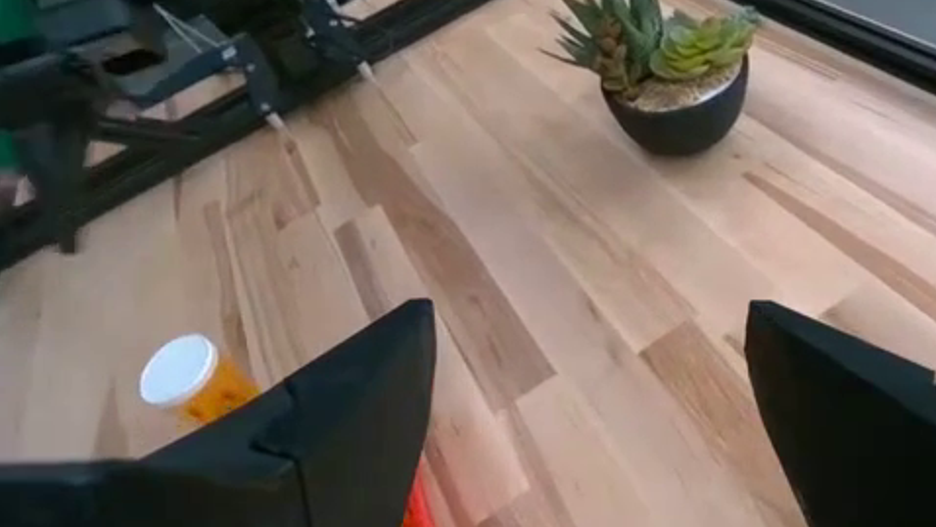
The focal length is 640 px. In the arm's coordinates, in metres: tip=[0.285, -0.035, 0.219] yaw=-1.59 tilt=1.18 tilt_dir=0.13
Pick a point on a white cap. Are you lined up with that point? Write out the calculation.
White cap: at (179, 371)
Spot straight below the gripper: below the image
Gap right in the image ≈ -0.288 m
Gap up in the image ≈ 0.132 m
Image right, in the arm's axes = (cos(yaw), sin(yaw)) = (cos(-1.59), sin(-1.59)) = (-0.019, -1.000)
Image up, in the arm's axes = (-sin(yaw), cos(yaw)) = (1.000, -0.019)
Move = gap right · image right + gap up · image up = -0.288 · (-0.019, -1.000) + 0.132 · (1.000, -0.019) = (0.137, 0.285) m
Target = tip + move = (0.285, -0.035) + (0.137, 0.285) = (0.422, 0.250) m
Length of the move = √(0.137² + 0.285²) = 0.316 m
Lined up (within 0.02 m)? 0.316 ≥ 0.02, so no
